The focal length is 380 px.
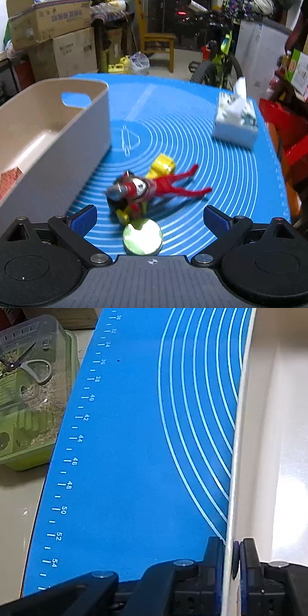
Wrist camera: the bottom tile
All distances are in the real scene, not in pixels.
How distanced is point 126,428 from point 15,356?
611 millimetres

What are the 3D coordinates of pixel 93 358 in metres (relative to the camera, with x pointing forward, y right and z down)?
(0.328, -0.057, -0.092)

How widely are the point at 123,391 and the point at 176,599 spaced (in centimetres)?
23.2

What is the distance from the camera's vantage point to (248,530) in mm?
214

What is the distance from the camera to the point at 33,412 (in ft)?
2.475

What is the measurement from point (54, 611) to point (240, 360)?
26.4 centimetres

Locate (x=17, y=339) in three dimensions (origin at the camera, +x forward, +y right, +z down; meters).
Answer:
(0.802, -0.328, -0.277)

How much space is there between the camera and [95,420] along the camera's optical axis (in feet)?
0.970

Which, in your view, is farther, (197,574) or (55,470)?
(55,470)

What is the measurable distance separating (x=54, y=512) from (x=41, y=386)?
0.544 metres

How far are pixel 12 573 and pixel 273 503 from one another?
659mm

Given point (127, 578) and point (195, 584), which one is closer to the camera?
point (195, 584)

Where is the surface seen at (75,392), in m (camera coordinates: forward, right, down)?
(0.314, -0.069, -0.059)

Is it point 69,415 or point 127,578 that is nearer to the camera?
point 127,578

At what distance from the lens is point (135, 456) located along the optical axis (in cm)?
27.4

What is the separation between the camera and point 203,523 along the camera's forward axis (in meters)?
0.242

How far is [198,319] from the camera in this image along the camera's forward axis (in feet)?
1.075

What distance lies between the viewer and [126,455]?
0.276 meters

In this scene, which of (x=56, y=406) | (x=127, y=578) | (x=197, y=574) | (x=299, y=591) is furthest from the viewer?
(x=56, y=406)

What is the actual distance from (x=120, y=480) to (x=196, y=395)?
0.290ft

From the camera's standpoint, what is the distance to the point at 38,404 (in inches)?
29.43

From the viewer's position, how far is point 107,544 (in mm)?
248

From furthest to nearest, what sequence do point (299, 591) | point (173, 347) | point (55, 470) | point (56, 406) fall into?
point (56, 406), point (173, 347), point (55, 470), point (299, 591)
